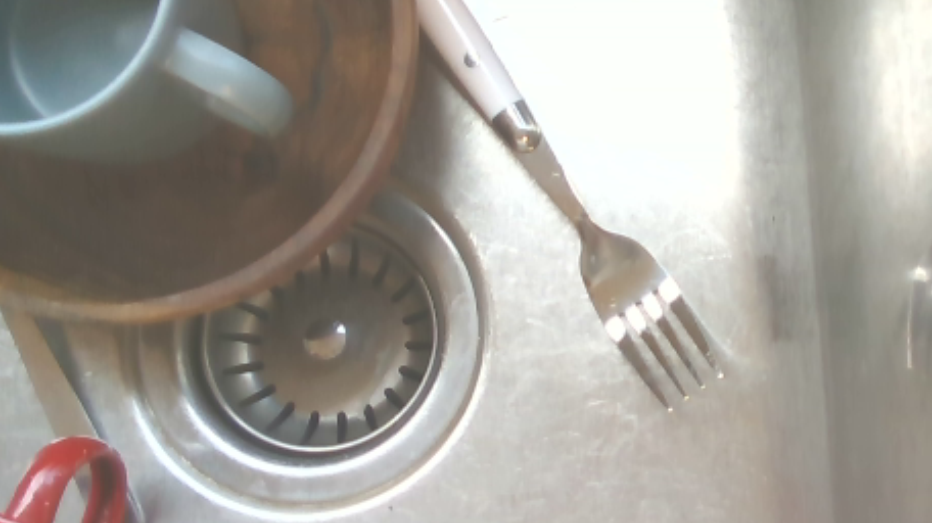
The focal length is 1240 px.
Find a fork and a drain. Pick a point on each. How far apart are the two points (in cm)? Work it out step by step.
Fork: at (638, 299), depth ≈ 40.2 cm
Drain: at (315, 364), depth ≈ 42.3 cm
Difference in the image plane ≈ 11.2 cm
Depth difference = 42.3 - 40.2 = 2.1 cm
Total distance = sqrt(difference in the image plane^2 + depth difference^2) = sqrt(11.2^2 + 2.1^2) = 11.4 cm
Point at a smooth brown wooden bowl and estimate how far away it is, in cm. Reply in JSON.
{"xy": [182, 235], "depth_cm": 39.4}
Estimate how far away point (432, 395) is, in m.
0.408
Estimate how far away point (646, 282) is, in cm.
40.2
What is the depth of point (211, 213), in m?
0.396
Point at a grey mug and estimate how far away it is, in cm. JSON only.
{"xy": [111, 31], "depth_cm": 39.2}
